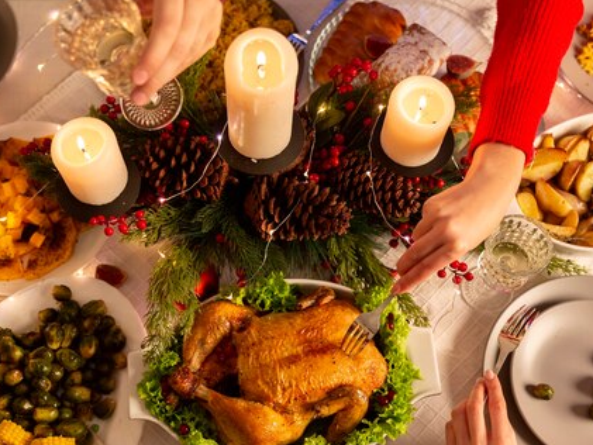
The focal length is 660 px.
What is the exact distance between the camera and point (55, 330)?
3.81ft

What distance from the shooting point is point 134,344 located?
1.20 m

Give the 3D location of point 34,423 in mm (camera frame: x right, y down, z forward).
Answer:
(-461, 354, 1130)

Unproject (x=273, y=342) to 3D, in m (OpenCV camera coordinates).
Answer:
(-0.04, 0.20, 1.09)

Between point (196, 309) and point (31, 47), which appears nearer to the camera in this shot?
point (196, 309)

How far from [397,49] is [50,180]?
2.28 feet

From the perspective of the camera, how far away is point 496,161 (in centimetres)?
113

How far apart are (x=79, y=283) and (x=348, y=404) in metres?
0.55

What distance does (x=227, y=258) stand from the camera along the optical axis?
1174 mm

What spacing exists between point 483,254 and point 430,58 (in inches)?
15.3

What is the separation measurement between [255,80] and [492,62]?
55cm

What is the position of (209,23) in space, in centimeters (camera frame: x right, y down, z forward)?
(-14, -32, 106)

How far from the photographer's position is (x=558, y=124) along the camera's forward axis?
1351mm

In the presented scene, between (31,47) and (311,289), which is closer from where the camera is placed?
(311,289)

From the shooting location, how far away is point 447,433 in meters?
1.16

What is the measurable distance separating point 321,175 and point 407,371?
36cm

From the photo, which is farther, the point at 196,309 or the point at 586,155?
the point at 586,155

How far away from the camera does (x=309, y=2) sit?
150 cm

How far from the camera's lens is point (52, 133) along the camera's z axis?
1334mm

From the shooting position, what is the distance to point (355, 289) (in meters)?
1.17

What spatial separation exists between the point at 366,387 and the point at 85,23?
725 mm
